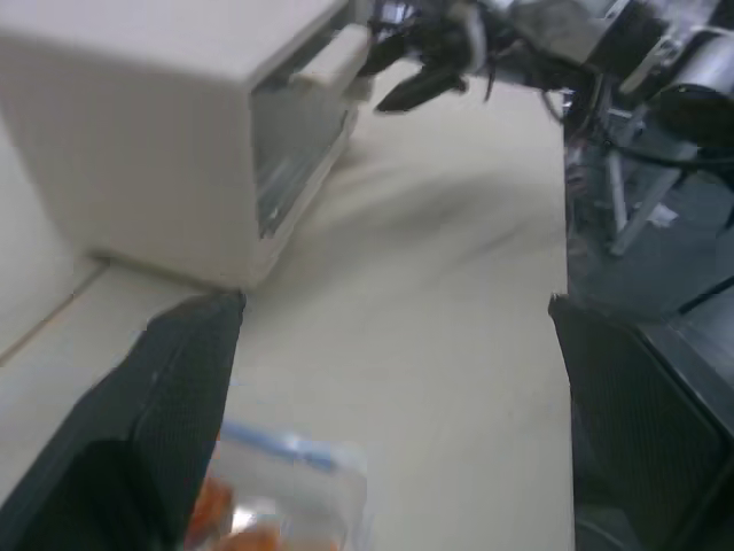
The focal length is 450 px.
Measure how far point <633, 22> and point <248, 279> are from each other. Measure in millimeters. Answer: 355 mm.
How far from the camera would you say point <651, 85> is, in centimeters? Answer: 36 cm.
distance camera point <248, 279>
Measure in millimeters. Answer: 347 mm.
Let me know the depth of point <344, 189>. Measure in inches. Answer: 19 in.
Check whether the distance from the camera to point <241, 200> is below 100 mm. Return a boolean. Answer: False
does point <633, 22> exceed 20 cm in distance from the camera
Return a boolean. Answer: True
